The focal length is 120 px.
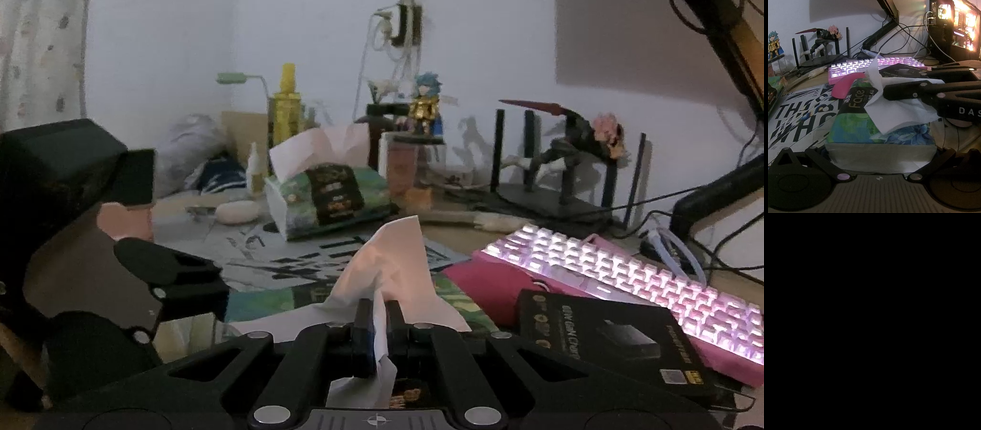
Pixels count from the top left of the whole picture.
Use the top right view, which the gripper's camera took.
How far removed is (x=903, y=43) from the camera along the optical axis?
62.0cm

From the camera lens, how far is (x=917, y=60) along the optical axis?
52.8cm

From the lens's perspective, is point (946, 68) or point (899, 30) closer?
point (946, 68)

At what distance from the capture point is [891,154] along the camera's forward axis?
93mm

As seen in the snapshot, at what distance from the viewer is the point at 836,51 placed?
1.795 ft

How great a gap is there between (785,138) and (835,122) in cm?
12.2

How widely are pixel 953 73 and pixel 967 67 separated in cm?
2.8

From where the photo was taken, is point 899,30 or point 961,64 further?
point 899,30

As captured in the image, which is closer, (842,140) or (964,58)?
(842,140)

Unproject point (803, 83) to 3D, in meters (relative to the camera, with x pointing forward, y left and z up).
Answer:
(0.332, 0.220, 0.072)

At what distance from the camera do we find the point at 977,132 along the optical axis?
0.15m

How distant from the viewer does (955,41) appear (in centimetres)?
65.2

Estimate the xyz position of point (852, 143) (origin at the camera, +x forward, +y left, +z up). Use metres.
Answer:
(0.092, 0.017, -0.029)

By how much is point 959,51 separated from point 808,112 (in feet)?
2.40

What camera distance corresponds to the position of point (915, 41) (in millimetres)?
619

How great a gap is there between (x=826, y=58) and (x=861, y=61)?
202 millimetres

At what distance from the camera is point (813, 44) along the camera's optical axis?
19.43 inches
